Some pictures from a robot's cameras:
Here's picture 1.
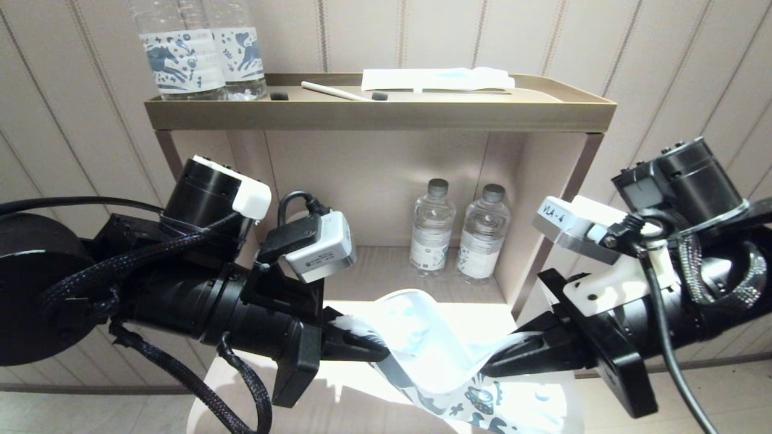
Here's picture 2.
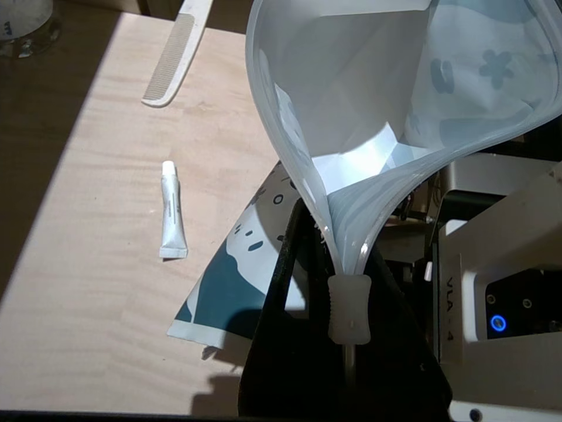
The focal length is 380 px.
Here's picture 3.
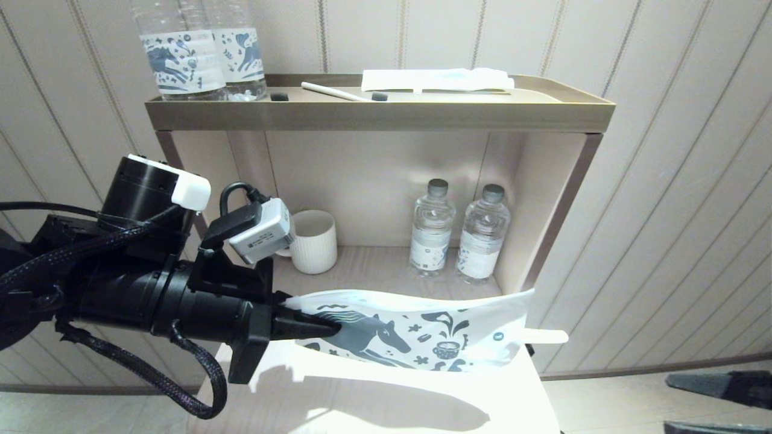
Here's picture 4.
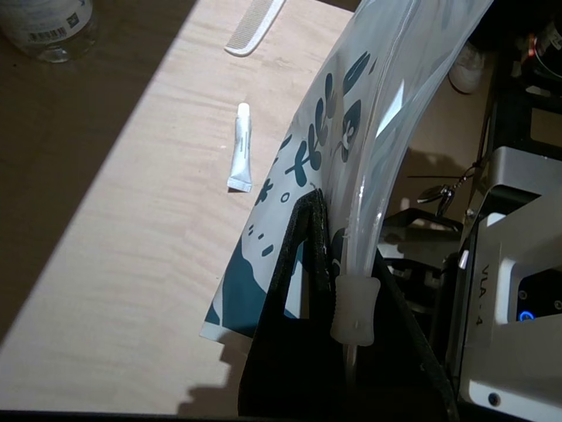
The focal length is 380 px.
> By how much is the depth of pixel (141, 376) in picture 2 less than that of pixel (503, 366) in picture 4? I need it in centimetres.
6.0
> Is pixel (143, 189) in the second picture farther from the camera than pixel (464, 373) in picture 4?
no
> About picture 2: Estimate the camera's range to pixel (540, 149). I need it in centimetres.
43.6
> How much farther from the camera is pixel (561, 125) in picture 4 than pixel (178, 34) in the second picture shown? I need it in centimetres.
12.0
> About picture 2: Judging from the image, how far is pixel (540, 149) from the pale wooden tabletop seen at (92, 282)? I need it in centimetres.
48.3
